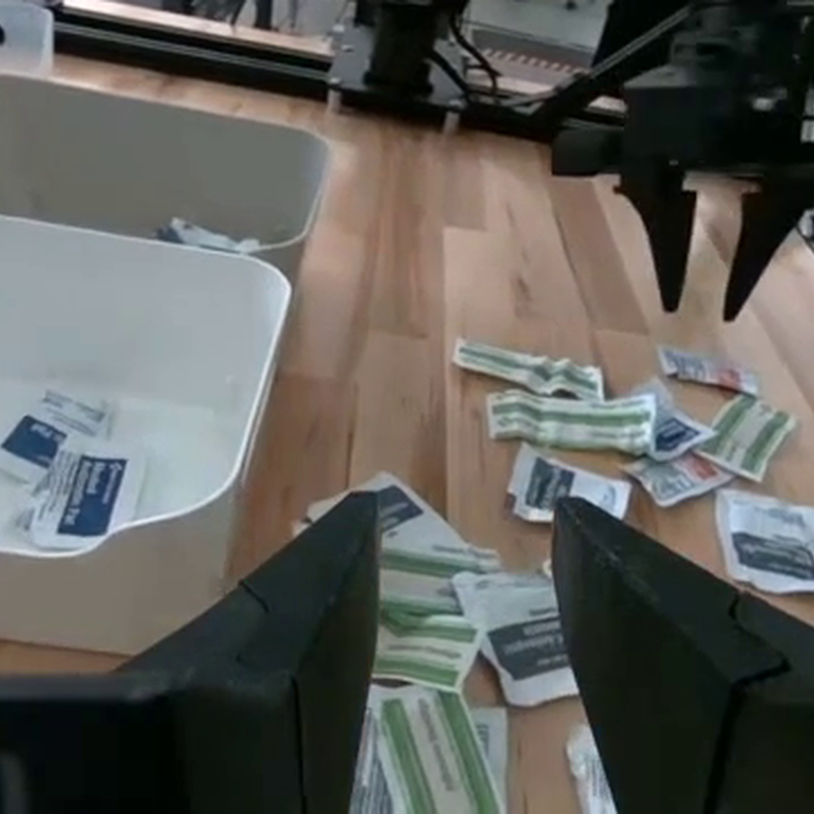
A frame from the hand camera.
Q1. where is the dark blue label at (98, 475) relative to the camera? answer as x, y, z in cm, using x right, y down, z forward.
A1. (-12.2, 2.4, 28.5)

